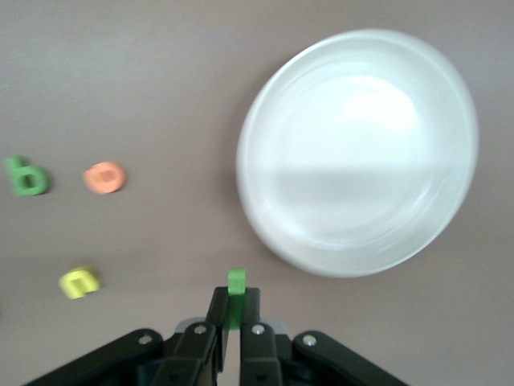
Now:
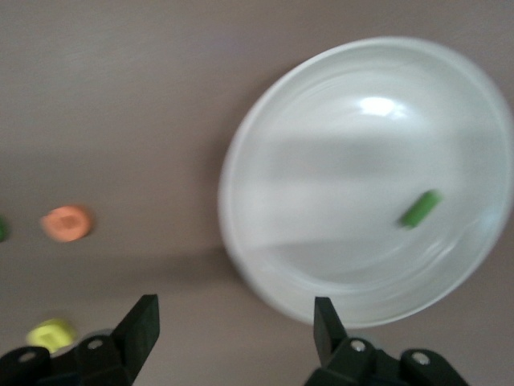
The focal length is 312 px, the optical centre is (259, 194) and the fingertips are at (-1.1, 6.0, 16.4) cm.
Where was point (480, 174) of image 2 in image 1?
[448, 143]
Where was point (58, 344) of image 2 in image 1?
[87, 289]
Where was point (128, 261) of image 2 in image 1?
[155, 214]
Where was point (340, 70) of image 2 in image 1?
[328, 58]
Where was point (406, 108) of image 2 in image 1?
[386, 89]
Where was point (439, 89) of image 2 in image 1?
[412, 74]
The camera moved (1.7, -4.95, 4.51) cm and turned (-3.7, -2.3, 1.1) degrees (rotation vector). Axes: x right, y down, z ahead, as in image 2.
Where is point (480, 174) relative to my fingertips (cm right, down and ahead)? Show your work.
Match in image 1: (448, 143)
Lens distortion: small
Without the rotation = (448, 143) rotated by (3.7, 2.3, -1.1) degrees = (467, 117)
Parallax in y = 117 - 174 = -57 px
Pixels from centre = 117 - 194 = -77 px
Depth = (focal length * move down - pixels from centre * move ahead) / parallax = (312 * (-4.95) - (-77) * 4.51) / (-57) = (-1544.4 - (-347.27)) / (-57) = -1197.13 / (-57) = 21.0 cm
Right of the camera: about 15.1 cm
Down from the camera: about -1.3 cm
From the fingertips = (right, down, depth) - fingertips = (15.1, -1.3, 21.0) - (-1.1, 6.0, 16.4) = (16.2, -7.3, 4.6) cm
Between the fingers? no
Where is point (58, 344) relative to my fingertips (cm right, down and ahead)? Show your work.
Match in image 1: (87, 289)
Lens distortion: small
Without the rotation = (87, 289) rotated by (3.7, 2.3, -1.1) degrees = (107, 269)
Parallax in y = 269 - 344 = -75 px
Pixels from centre = 269 - 194 = 75 px
Depth = (focal length * move down - pixels from centre * move ahead) / parallax = (312 * (-4.95) - 75 * 4.51) / (-75) = (-1544.4 - 338.25) / (-75) = -1882.65 / (-75) = 25.1 cm
Right of the camera: about -16.4 cm
Down from the camera: about 12.3 cm
From the fingertips = (right, down, depth) - fingertips = (-16.4, 12.3, 25.1) - (-1.1, 6.0, 16.4) = (-15.3, 6.3, 8.7) cm
Between the fingers? no
